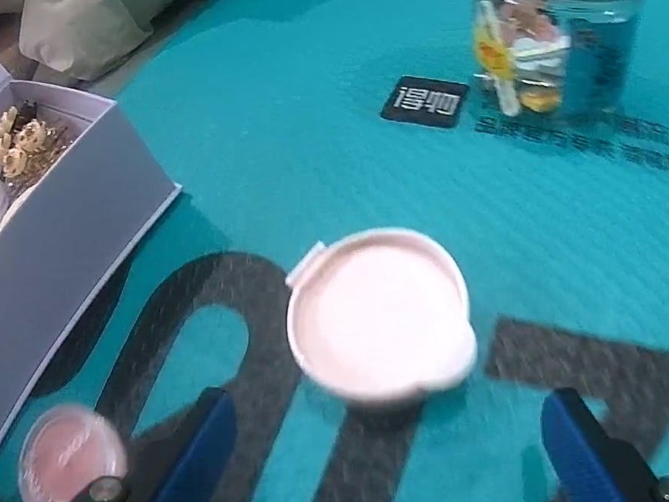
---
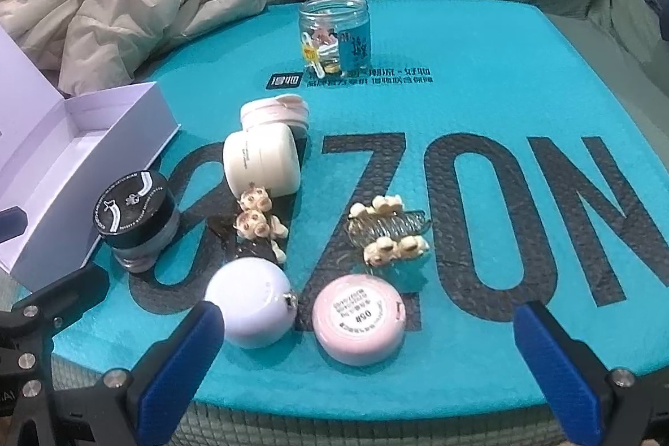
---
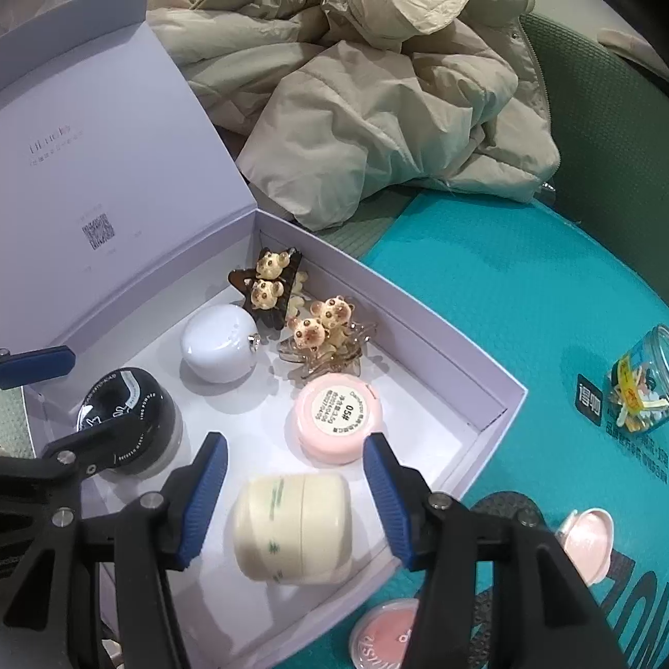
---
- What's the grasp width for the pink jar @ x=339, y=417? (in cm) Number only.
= 4.7
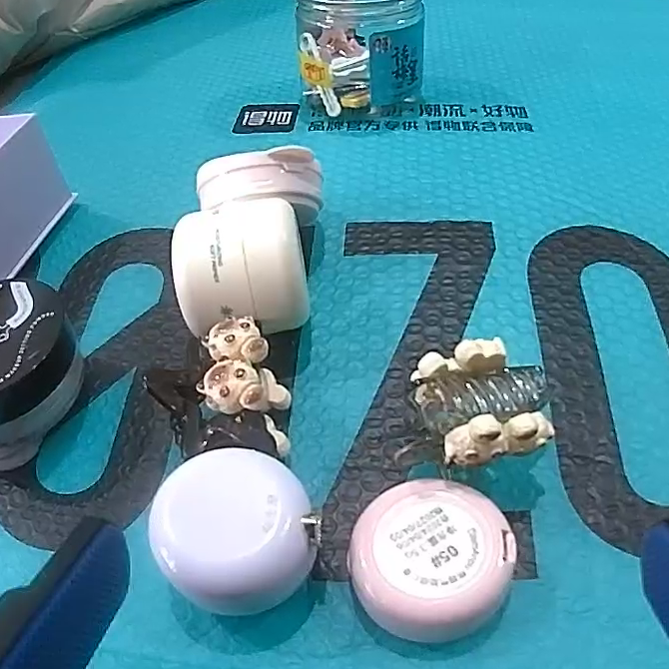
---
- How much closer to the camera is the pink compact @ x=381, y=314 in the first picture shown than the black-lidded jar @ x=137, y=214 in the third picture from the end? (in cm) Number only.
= 5.0
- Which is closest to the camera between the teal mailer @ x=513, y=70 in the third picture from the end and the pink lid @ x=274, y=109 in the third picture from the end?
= pink lid
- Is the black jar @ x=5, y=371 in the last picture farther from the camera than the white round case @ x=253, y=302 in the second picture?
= Yep.
